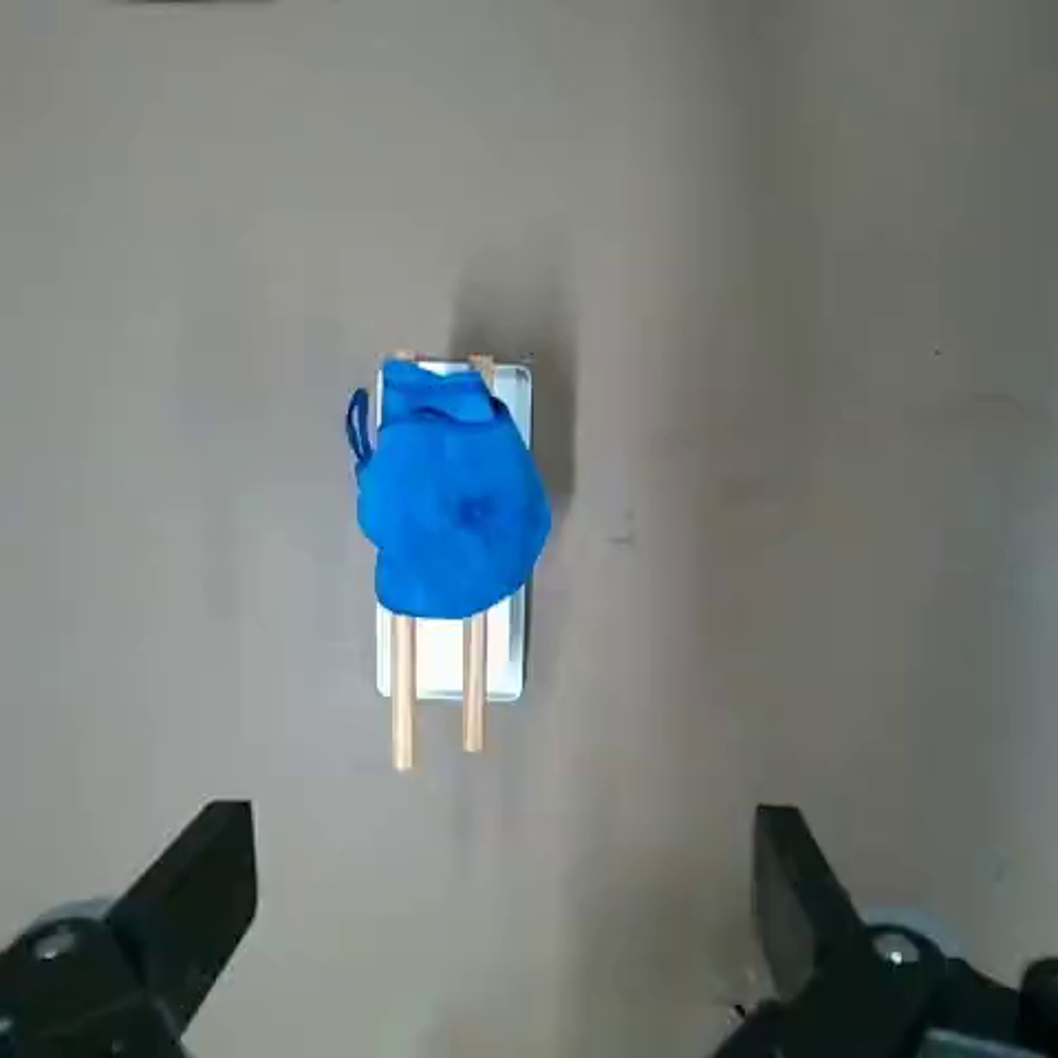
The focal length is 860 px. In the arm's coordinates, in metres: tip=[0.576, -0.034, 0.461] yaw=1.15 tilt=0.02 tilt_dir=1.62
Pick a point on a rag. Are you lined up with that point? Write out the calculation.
Rag: pixel (452, 508)
Going straight down, the gripper lands at: (542, 536)
Offset right in the image ≈ -0.046 m
Offset up in the image ≈ 0.033 m
Image right, in the arm's axes = (cos(yaw), sin(yaw)) = (cos(1.15), sin(1.15)) = (0.408, 0.913)
Image up, in the arm's axes = (-sin(yaw), cos(yaw)) = (-0.913, 0.408)
Move = offset right × image right + offset up × image up = -0.046 × (0.408, 0.913) + 0.033 × (-0.913, 0.408) = (-0.049, -0.029) m
New position = tip + move = (0.576, -0.034) + (-0.049, -0.029) = (0.527, -0.063) m
Length of the move = √((-0.049)² + (-0.029)²) = 0.057 m
Lined up (within 0.02 m)? 0.057 ≥ 0.02, so no
